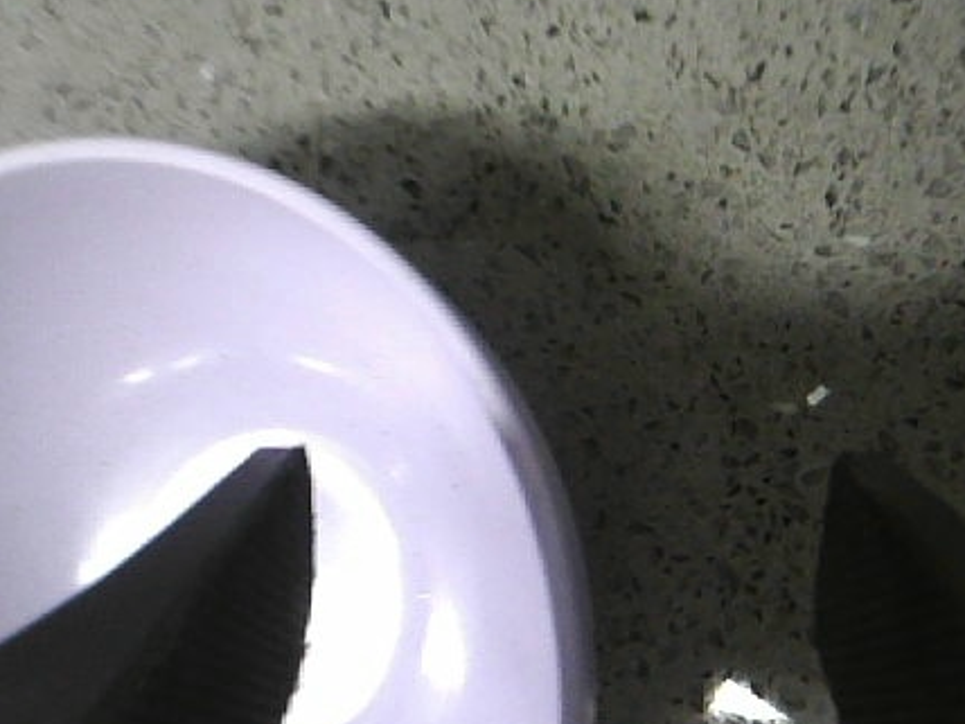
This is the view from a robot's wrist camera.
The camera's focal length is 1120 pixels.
Straight-line range from the fingertips to the bowl seen at <95, 321>: 9.2 cm.
